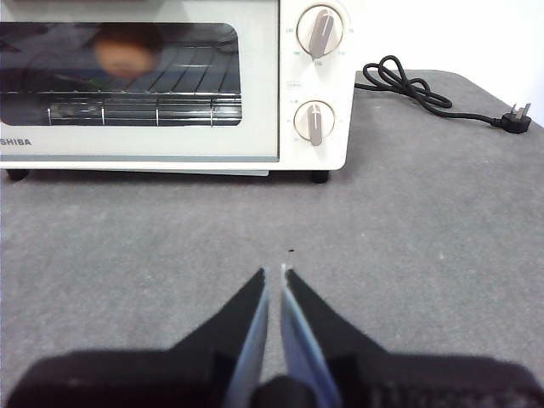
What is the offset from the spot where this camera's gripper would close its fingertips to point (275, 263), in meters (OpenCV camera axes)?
(-0.002, 0.022, 0.172)

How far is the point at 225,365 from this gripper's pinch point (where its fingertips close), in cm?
7.2

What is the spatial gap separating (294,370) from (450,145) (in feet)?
1.504

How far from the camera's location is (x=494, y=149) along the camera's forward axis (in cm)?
48.3

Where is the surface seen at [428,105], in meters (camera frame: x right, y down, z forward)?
(0.225, -0.146, 0.578)

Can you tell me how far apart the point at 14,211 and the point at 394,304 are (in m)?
0.341

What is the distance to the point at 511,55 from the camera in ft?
2.383

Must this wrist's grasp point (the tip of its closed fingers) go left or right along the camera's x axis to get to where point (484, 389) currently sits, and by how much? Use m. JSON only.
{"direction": "right", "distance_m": 0.028}

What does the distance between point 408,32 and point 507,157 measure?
13.93 inches

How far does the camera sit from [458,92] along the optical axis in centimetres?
66.5

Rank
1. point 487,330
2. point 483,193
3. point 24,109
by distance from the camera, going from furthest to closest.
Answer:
1. point 483,193
2. point 24,109
3. point 487,330

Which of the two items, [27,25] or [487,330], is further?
[27,25]

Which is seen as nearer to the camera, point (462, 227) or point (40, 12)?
point (40, 12)

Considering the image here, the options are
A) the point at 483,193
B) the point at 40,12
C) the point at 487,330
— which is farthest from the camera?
the point at 483,193

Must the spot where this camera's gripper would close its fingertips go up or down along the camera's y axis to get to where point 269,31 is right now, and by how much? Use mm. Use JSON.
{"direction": "up", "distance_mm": 161}

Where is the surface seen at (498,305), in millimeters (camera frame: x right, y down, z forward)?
(157, 74, 275)

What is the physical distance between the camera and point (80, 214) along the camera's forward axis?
35.3cm

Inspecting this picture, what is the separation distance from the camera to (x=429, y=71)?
75.9 cm

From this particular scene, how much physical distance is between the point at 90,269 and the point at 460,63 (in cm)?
73.4

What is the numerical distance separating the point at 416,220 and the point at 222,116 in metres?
0.203

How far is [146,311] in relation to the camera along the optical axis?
0.863ft

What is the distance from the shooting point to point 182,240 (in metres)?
0.325

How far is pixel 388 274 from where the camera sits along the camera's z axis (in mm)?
298

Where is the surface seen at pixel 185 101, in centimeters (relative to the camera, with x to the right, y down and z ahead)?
(-8.3, -9.0, 34.2)

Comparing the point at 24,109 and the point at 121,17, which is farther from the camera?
the point at 24,109

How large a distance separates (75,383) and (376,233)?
31.1cm

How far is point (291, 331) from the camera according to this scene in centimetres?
10.2
